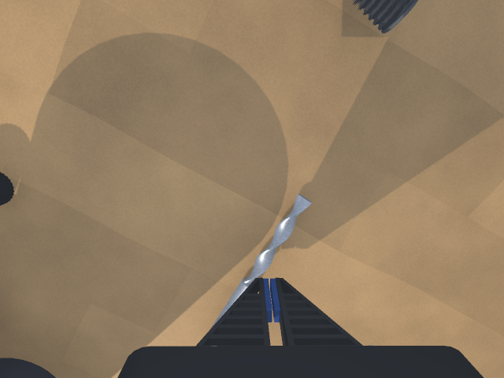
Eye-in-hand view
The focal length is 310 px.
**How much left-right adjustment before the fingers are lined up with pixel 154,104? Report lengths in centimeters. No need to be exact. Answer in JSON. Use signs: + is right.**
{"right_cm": -5}

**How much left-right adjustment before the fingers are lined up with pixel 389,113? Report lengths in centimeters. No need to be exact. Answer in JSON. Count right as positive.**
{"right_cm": 5}

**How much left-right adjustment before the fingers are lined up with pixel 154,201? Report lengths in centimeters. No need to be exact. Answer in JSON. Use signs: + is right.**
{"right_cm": -5}

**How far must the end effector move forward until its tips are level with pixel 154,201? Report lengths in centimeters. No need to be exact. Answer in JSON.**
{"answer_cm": 1}

